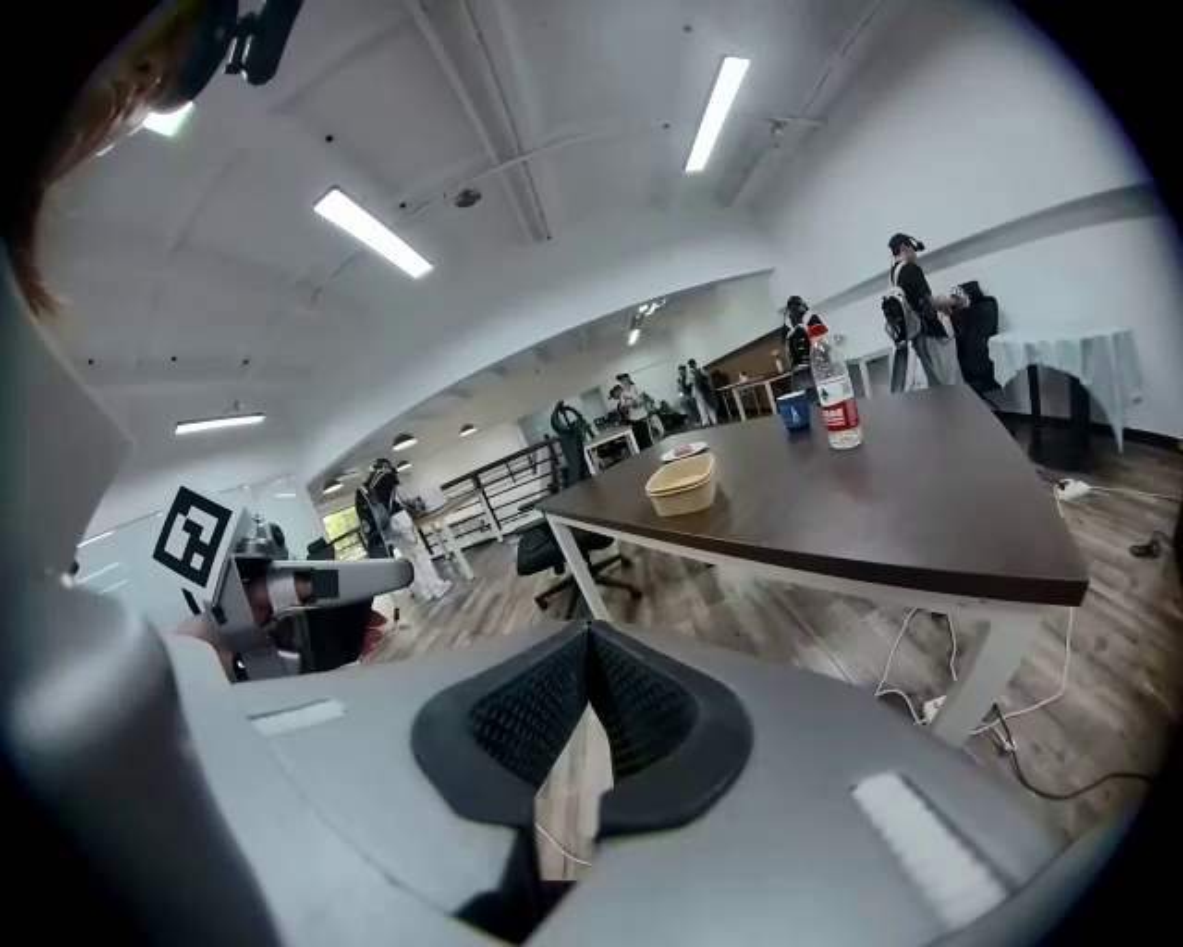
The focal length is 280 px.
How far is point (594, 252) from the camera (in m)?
2.801
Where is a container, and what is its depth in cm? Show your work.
Position in the image: (684, 489)
Edge pixels: (648, 496), (714, 478)
Apparent size = √((714 − 648)² + (496 − 478)²) = 68 px
Actual size ≈ 11.4 cm
Distance = focal length × actual size / apparent size = 280 × 11.4 / 68 = 46.9 cm
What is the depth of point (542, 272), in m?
2.814
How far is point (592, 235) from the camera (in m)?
2.743
